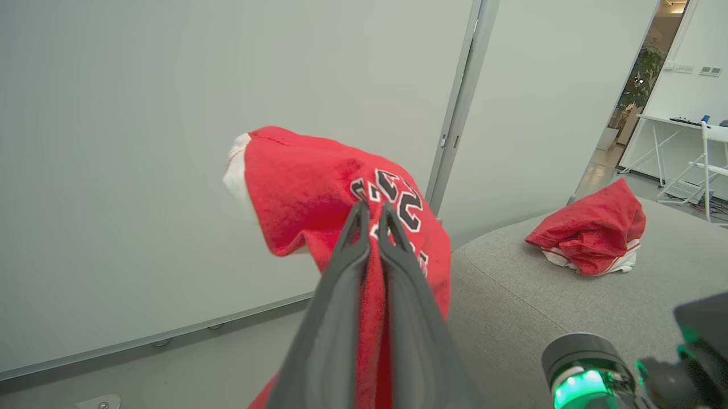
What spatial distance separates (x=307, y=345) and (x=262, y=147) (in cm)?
9.4

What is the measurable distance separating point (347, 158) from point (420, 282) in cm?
6.2

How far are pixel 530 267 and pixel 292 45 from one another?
54.8 cm

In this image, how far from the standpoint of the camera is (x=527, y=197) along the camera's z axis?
1085 mm

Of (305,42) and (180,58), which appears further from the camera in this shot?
(305,42)

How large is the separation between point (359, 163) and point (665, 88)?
4.338 metres

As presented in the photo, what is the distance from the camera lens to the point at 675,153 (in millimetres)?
2800

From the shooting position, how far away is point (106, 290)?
0.450m

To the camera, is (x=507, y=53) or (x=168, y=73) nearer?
(x=168, y=73)

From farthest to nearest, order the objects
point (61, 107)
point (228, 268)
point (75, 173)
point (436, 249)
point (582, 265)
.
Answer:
point (228, 268) > point (582, 265) > point (75, 173) > point (61, 107) > point (436, 249)

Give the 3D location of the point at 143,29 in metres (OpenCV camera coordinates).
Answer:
(-0.285, -0.214, 0.340)

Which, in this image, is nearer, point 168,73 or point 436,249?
point 436,249

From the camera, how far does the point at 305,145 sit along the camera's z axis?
12.9 centimetres

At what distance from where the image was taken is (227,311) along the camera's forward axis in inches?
23.44

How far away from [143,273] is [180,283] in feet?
0.215

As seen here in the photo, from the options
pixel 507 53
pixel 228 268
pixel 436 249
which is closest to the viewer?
pixel 436 249

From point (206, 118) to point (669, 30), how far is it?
4911 millimetres

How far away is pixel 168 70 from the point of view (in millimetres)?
373

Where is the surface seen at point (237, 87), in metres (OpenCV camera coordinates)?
(-0.199, -0.169, 0.429)

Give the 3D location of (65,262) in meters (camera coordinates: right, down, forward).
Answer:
(-0.464, 0.103, 0.402)

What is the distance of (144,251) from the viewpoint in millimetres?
459

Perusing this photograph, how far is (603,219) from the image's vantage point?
428mm

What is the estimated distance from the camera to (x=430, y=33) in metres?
0.569
